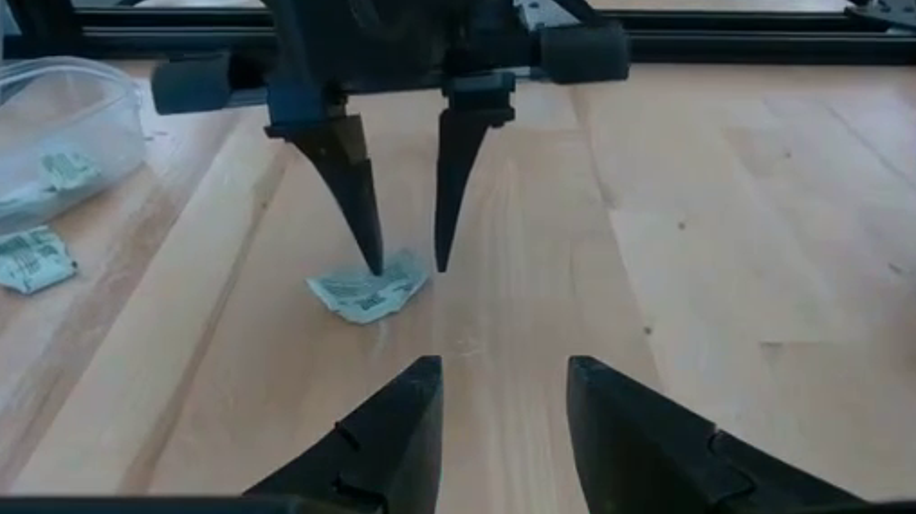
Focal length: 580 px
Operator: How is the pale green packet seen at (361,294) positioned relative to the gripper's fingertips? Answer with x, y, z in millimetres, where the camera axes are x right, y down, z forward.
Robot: [-50, -11, 159]
